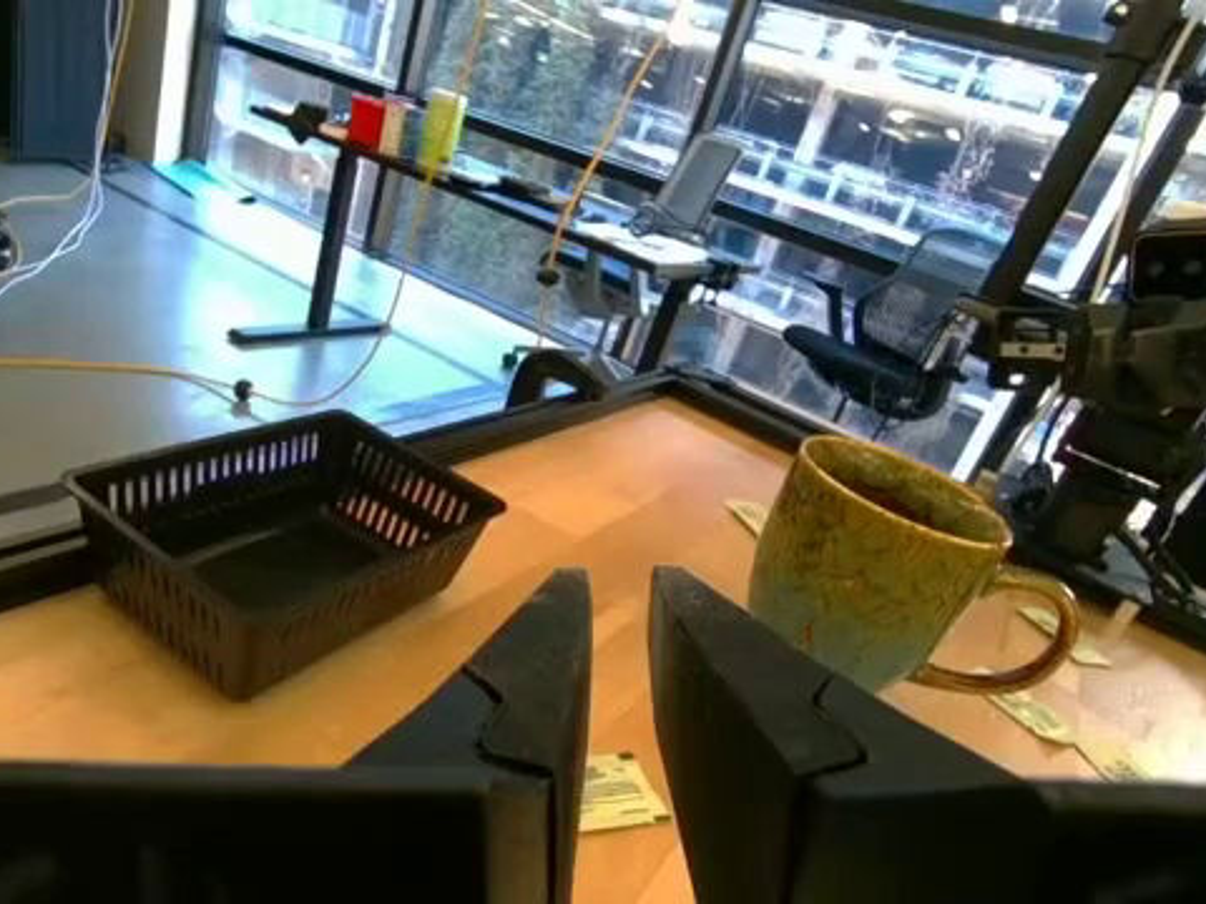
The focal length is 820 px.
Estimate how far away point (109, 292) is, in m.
3.011
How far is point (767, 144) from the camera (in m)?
3.391
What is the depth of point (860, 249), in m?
3.295
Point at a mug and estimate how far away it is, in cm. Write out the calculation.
Pixel: (883, 543)
Opposite edges: (773, 515), (1063, 660)
Size in pixels = √((1063 - 773)² + (660 - 515)²) = 324 px
Real size ≈ 14.4 cm
Depth = focal length × real size / size in pixels = 820 × 14.4 / 324 = 36.4 cm
